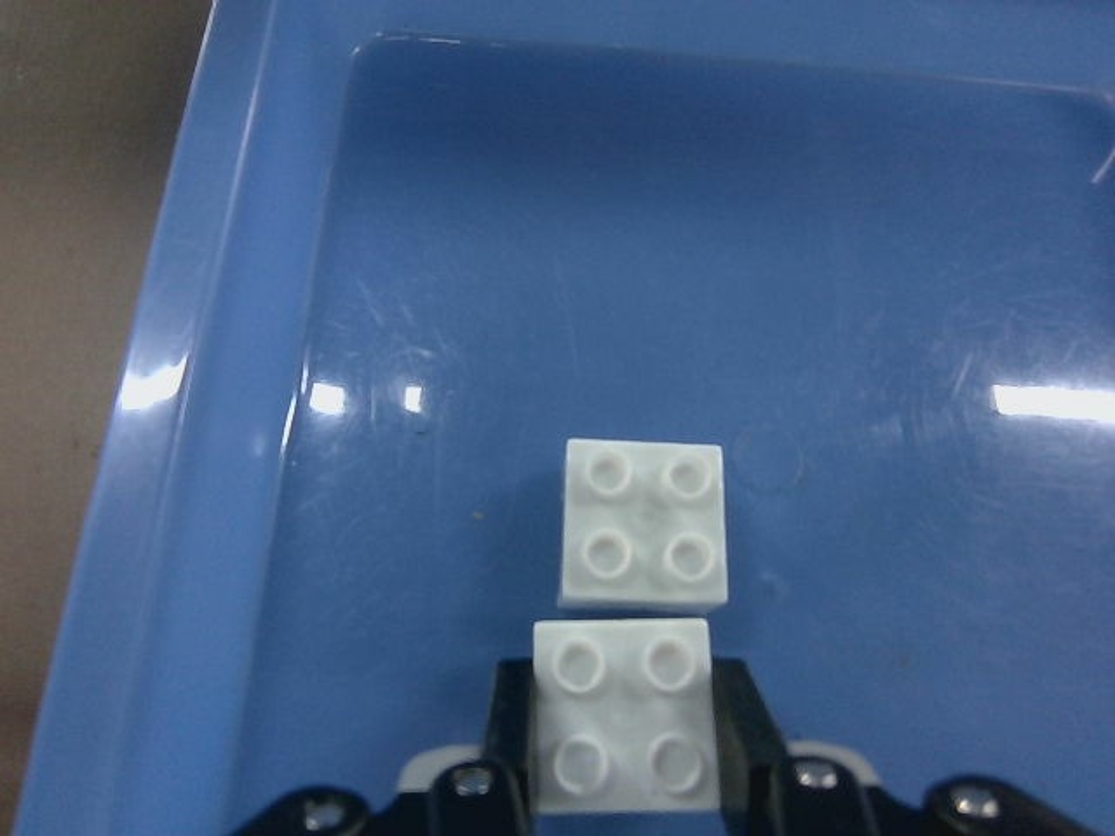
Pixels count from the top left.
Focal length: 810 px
**Question:** width check, the loose block @ (643,525) vs 1.4 centimeters: is it wider
[A] No
[B] Yes
**Answer:** B

**Question:** Using depth, how far is the held block @ (621,714) from the loose block @ (643,525)?
[A] 3.5 centimeters
[B] 5.4 centimeters
[C] 2.3 centimeters
[D] 1.5 centimeters
**Answer:** A

**Question:** What distance is the loose block @ (643,525) from the camera at?
[A] 8.0 centimeters
[B] 30.2 centimeters
[C] 15.6 centimeters
**Answer:** C

